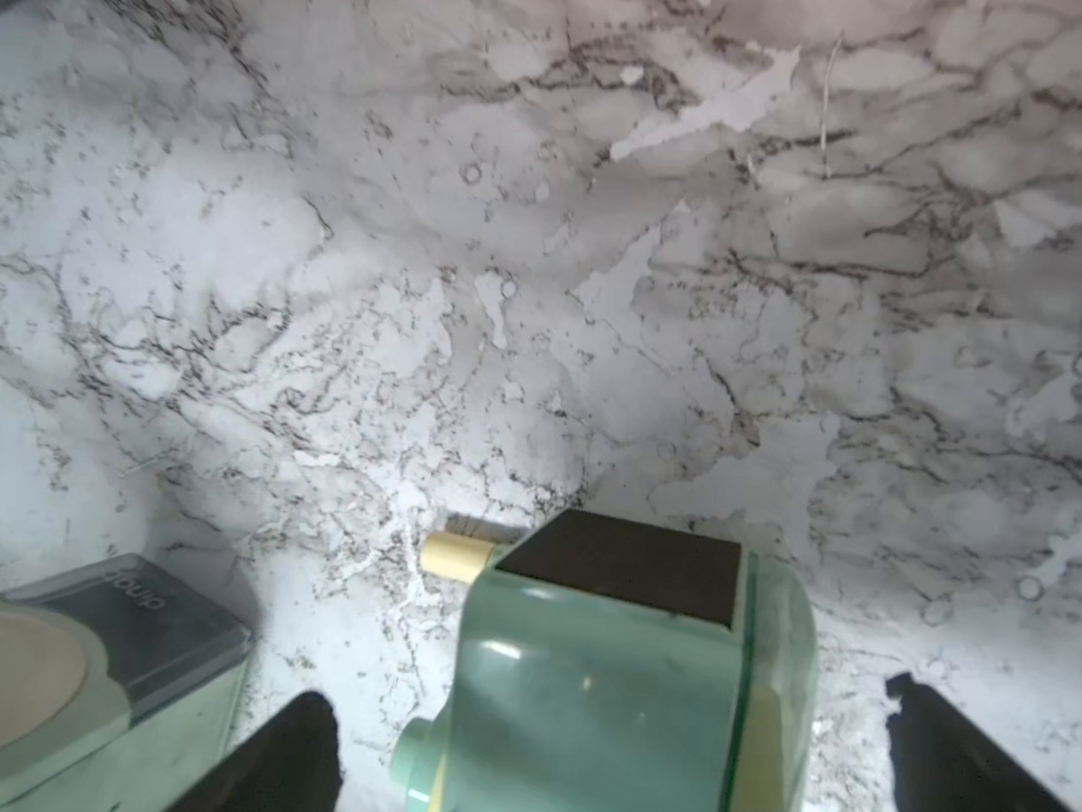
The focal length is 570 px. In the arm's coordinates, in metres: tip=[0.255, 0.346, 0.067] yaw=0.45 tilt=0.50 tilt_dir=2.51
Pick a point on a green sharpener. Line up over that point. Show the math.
Green sharpener: at (600, 776)
Spot straight below the gripper: (614, 730)
Gap right in the picture ≈ -0.001 m
Gap up in the picture ≈ -0.005 m
Picture right, in the arm's axes = (cos(yaw), sin(yaw)) = (cos(0.45), sin(0.45)) = (0.900, 0.435)
Picture up, in the arm's axes = (-sin(yaw), cos(yaw)) = (-0.435, 0.900)
Move = gap right × picture right + gap up × picture up = -0.001 × (0.900, 0.435) + (-0.005) × (-0.435, 0.900) = (0.001, -0.005) m
Target = tip + move = (0.255, 0.346) + (0.001, -0.005) = (0.256, 0.341) m
Length of the move = √(0.001² + (-0.005)²) = 0.005 m
Already lined up (within 0.02 m)? 0.005 < 0.02, so yes
